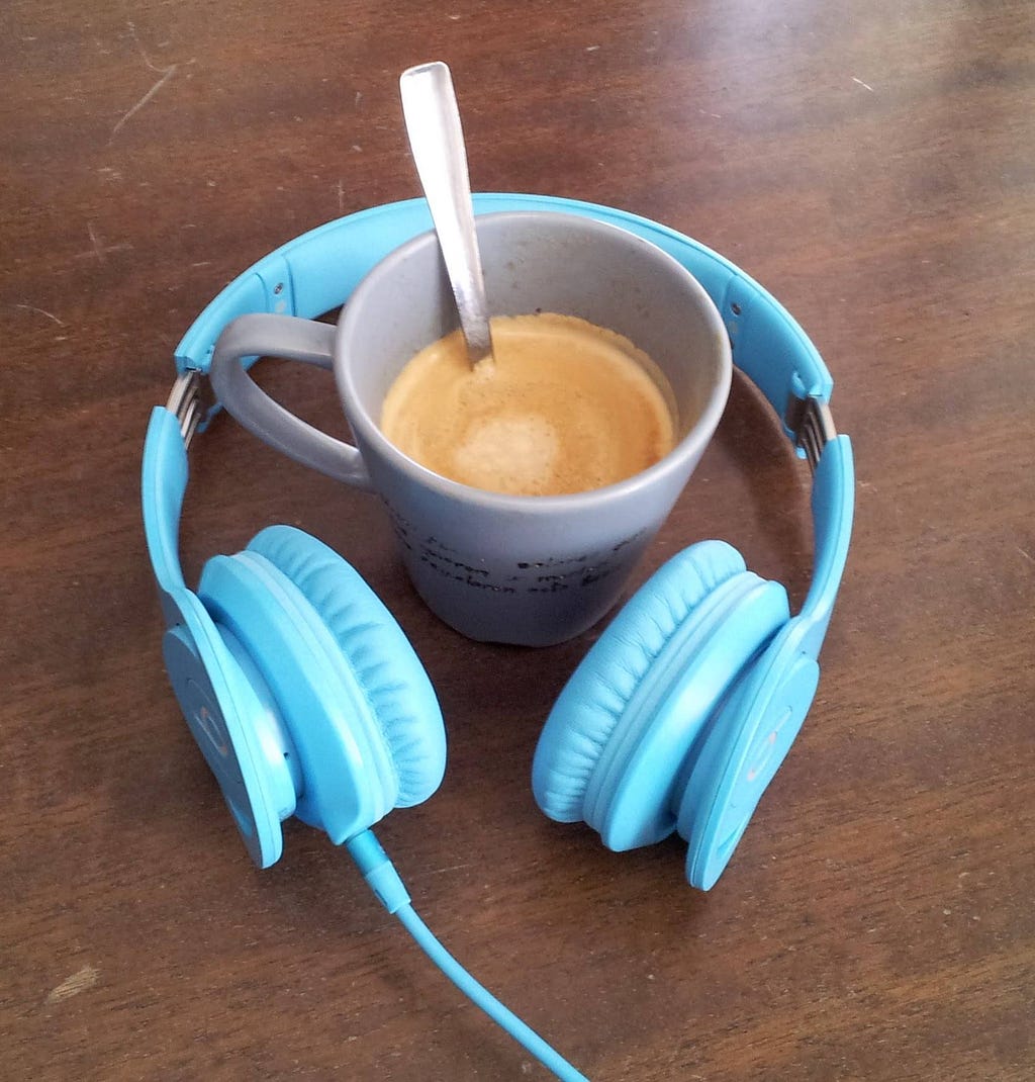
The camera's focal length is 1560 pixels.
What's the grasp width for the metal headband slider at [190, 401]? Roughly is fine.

11mm

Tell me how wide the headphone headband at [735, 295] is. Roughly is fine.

156mm

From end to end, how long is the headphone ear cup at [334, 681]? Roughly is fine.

60mm

